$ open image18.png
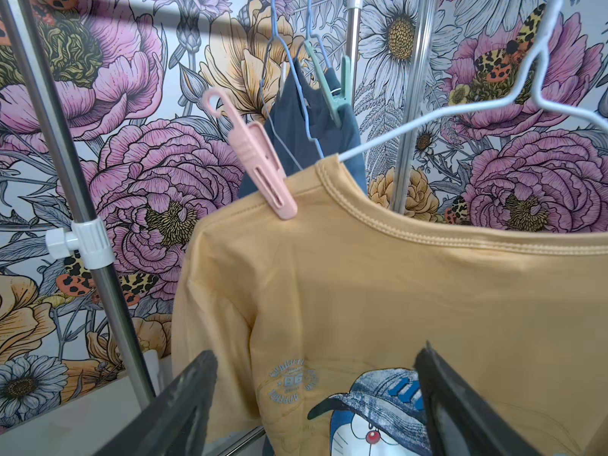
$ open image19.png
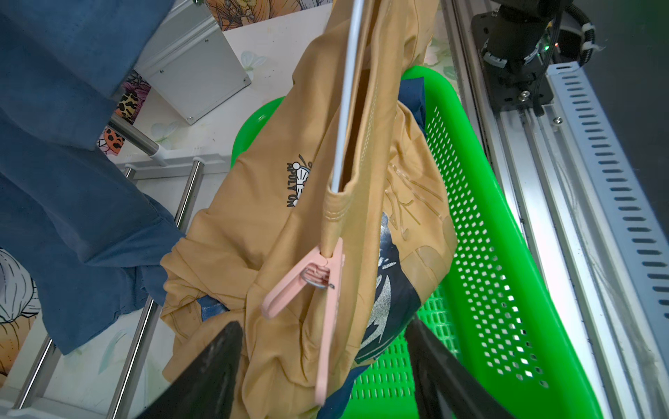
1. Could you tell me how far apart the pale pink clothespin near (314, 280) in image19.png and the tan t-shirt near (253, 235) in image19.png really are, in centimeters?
11.7
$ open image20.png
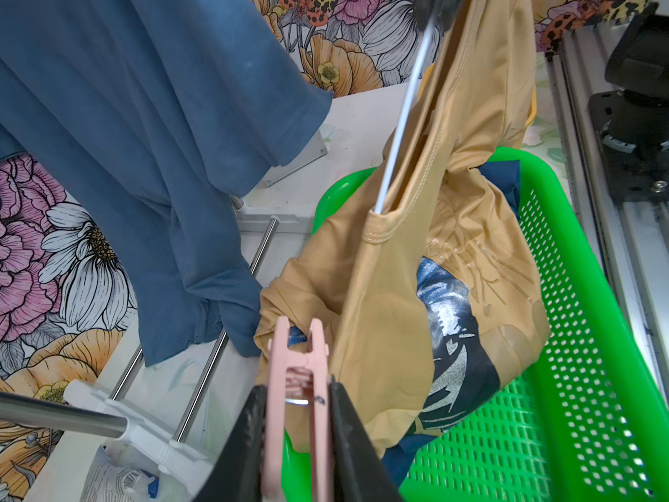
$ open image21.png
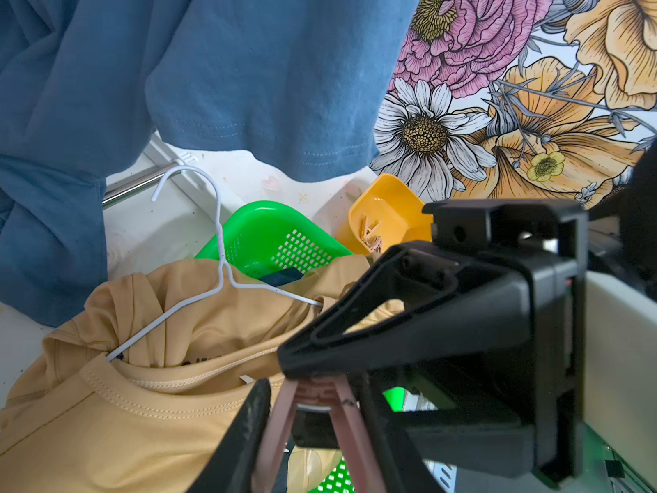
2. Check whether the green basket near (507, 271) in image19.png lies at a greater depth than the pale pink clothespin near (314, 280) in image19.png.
yep
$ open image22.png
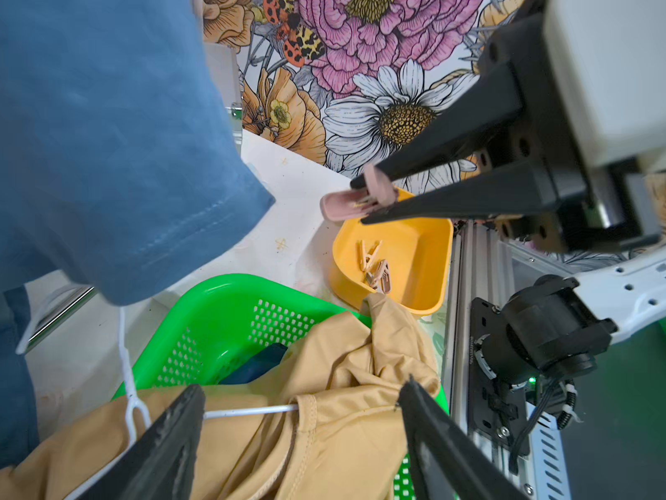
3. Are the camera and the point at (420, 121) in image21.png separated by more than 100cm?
nope
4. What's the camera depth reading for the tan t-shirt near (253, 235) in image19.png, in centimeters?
22.5
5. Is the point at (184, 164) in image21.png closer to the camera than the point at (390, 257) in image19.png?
nope
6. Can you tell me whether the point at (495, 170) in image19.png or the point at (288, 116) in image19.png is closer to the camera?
point at (288, 116) in image19.png
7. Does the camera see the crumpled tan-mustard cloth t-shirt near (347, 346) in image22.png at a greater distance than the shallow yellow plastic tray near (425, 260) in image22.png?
nope
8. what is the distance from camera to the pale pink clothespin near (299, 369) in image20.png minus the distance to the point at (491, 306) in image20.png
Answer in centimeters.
-19.2
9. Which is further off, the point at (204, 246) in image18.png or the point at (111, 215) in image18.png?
point at (111, 215) in image18.png
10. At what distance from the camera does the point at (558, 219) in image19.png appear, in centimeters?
26.7
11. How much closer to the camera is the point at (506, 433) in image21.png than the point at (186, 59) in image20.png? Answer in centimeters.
8.6
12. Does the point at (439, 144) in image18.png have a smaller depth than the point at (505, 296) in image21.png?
nope
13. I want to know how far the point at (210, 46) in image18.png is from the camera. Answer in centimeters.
47.8
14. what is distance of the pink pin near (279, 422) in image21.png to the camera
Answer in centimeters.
7.9
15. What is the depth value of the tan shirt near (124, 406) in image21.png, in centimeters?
17.3
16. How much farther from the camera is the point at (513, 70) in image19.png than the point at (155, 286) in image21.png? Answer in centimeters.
12.0
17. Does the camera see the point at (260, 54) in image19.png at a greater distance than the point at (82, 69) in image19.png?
yep
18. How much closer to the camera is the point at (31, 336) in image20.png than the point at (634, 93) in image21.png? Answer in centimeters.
7.3
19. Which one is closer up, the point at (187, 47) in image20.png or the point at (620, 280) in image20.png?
point at (187, 47) in image20.png
